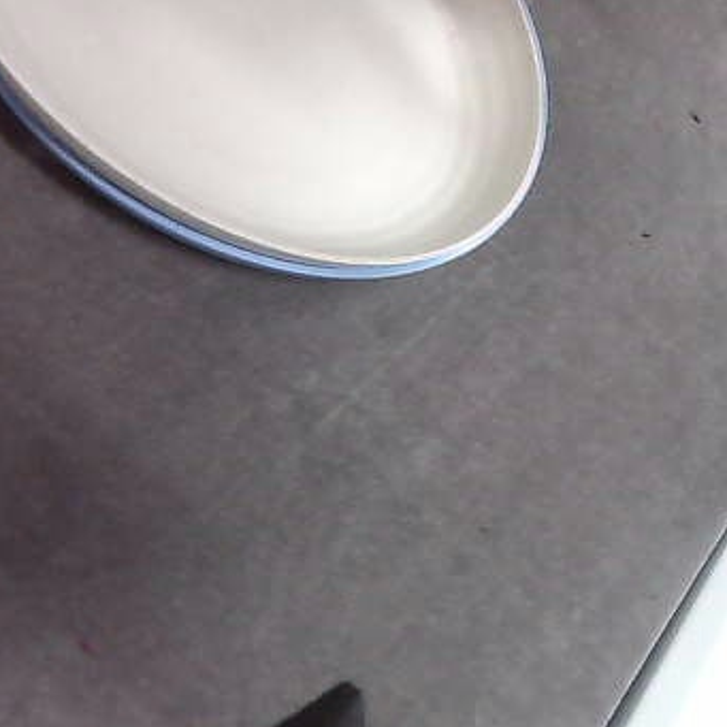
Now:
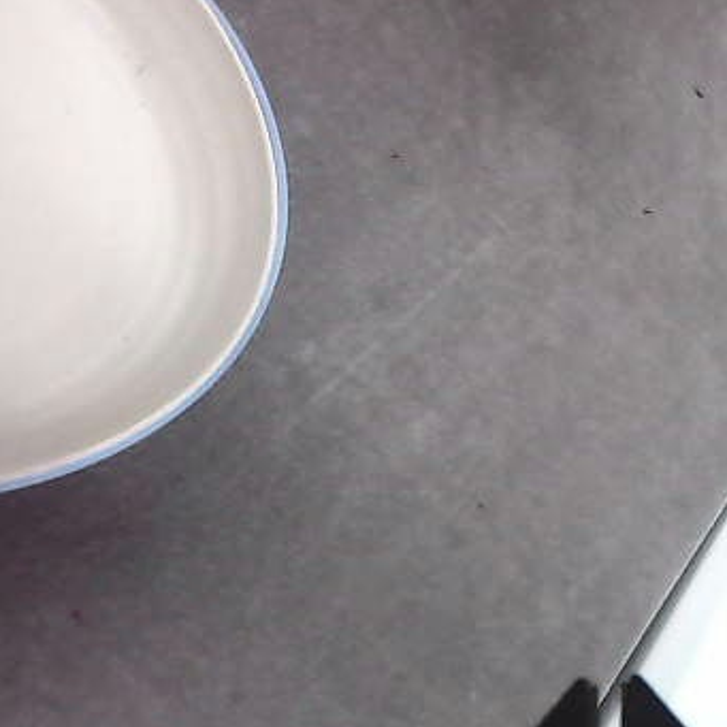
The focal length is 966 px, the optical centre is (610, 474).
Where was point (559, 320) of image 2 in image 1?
[560, 345]
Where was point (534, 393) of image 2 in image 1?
[535, 417]
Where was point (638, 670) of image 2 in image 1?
[643, 692]
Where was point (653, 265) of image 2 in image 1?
[653, 288]
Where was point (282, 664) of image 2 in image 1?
[288, 691]
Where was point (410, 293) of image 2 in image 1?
[412, 320]
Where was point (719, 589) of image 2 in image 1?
[723, 609]
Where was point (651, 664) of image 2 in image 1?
[656, 685]
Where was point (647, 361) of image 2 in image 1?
[647, 383]
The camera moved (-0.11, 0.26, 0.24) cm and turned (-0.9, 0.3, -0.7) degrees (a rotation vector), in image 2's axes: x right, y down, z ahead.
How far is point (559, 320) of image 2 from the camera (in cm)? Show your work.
In image 1: (560, 345)
Lens distortion: small
Without the rotation = (560, 345) rotated by (0.9, -0.3, 0.7) degrees = (556, 329)
Parallax in y = 329 - 320 = 9 px, too small to triangulate
Estimated depth ≈ 38.1 cm
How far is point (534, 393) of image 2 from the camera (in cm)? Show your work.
In image 1: (535, 417)
Lens distortion: small
Without the rotation = (535, 417) rotated by (0.9, -0.3, 0.7) degrees = (531, 401)
Parallax in y = 401 - 393 = 8 px, too small to triangulate
Estimated depth ≈ 36.5 cm
